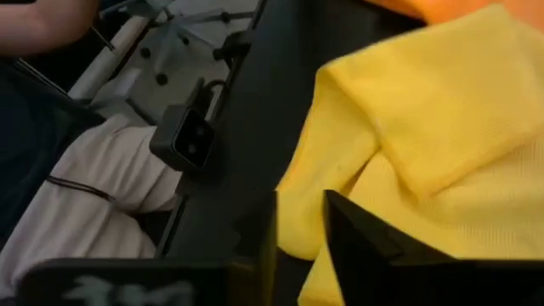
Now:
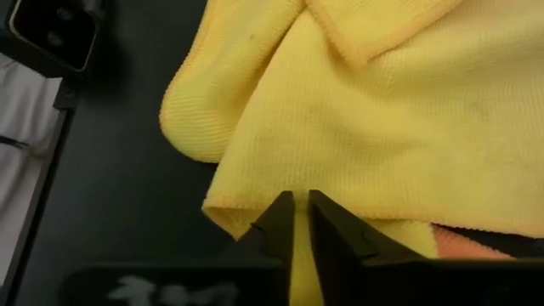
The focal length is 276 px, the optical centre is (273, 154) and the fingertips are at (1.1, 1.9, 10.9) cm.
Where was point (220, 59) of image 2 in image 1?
[313, 182]
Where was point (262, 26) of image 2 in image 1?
[347, 163]
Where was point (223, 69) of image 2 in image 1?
[316, 190]
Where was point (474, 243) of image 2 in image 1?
out of view
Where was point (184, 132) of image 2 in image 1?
[286, 235]
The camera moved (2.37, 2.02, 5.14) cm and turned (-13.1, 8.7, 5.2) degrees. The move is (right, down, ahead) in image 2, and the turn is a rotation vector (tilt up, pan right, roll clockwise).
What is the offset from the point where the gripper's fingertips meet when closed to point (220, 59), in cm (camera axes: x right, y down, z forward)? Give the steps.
In image 1: (313, 182)
Lens distortion: small
Without the rotation = (313, 182) rotated by (13.1, -8.7, -5.2) degrees = (270, 117)
Parallax in y = 117 - 59 = 58 px
Pixels from centre = 117 - 154 = -37 px
Depth = (focal length * move down - pixels from centre * move ahead) / parallax = (276 * 2.02 - (-37) * 5.14) / 58 = (557.52 - (-190.18)) / 58 = 747.7 / 58 = 12.9 cm
Right of the camera = (x - centre x) * depth / focal length = (220 - 273) * 12.9 / 276 = -2.5 cm
Down from the camera = (y - centre y) * depth / focal length = (59 - 154) * 12.9 / 276 = -4.4 cm
From the fingertips = (right, down, depth) - fingertips = (-2.5, -4.4, 12.9) - (1.1, 1.9, 10.9) = (-3.6, -6.3, 2.0) cm
Would the fingertips close on that exact spot? no
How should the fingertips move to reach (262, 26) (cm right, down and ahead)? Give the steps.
In image 1: (347, 163)
Lens distortion: small
Without the rotation = (347, 163) rotated by (13.1, -8.7, -5.2) degrees = (302, 95)
Parallax in y = 95 - 26 = 69 px
Pixels from centre = 95 - 154 = -59 px
Depth = (focal length * move down - pixels from centre * move ahead) / parallax = (276 * 2.02 - (-59) * 5.14) / 69 = (557.52 - (-303.26)) / 69 = 860.78 / 69 = 12.5 cm
Right of the camera = (x - centre x) * depth / focal length = (262 - 273) * 12.5 / 276 = -0.5 cm
Down from the camera = (y - centre y) * depth / focal length = (26 - 154) * 12.5 / 276 = -5.8 cm
From the fingertips = (right, down, depth) - fingertips = (-0.5, -5.8, 12.5) - (1.1, 1.9, 10.9) = (-1.6, -7.7, 1.6) cm
Would the fingertips close on that exact spot? no
